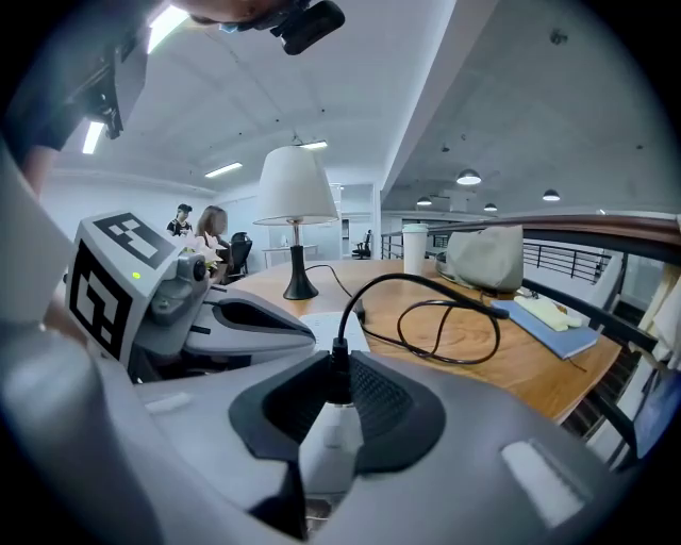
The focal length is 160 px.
range to the point at [364, 166]: 12 feet.
the point at [486, 288] depth from viewpoint: 1 foot.
the point at [312, 137] depth estimate: 10 feet.
closer to viewer the point at [280, 204] vs the point at [223, 196]: The point at [280, 204].
